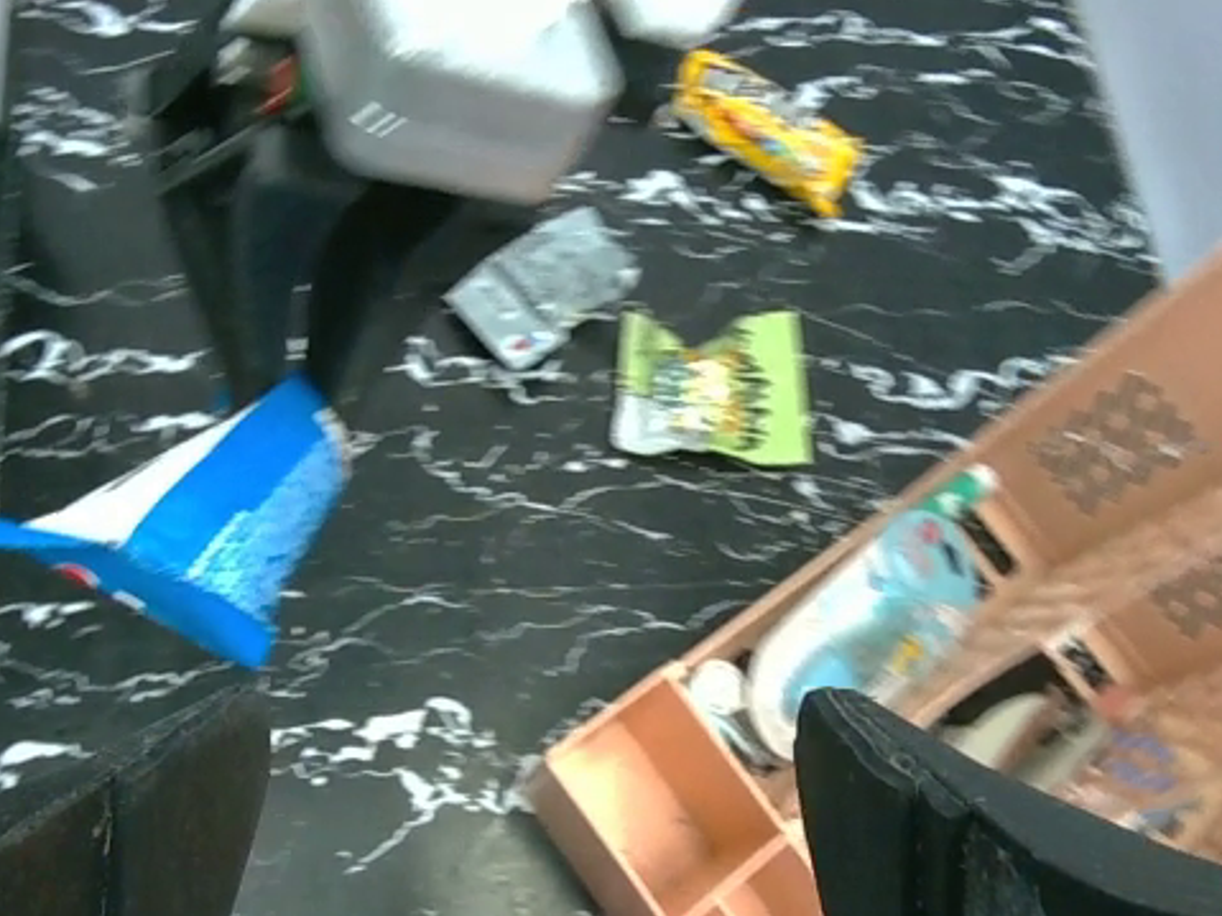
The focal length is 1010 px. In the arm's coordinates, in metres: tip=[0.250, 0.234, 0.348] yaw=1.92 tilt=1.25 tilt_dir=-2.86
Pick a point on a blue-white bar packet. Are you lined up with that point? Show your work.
Blue-white bar packet: at (197, 534)
Spot straight below the gripper: (409, 889)
Offset right in the picture ≈ -0.064 m
Offset up in the picture ≈ 0.055 m
Picture right, in the arm's axes = (cos(yaw), sin(yaw)) = (cos(1.92), sin(1.92)) = (-0.342, 0.940)
Picture up, in the arm's axes = (-sin(yaw), cos(yaw)) = (-0.940, -0.342)
Move = offset right × picture right + offset up × picture up = -0.064 × (-0.342, 0.940) + 0.055 × (-0.940, -0.342) = (-0.030, -0.079) m
Target = tip + move = (0.250, 0.234) + (-0.030, -0.079) = (0.220, 0.155) m
Length of the move = √((-0.030)² + (-0.079)²) = 0.085 m
Lined up (within 0.02 m)? 0.085 ≥ 0.02, so no
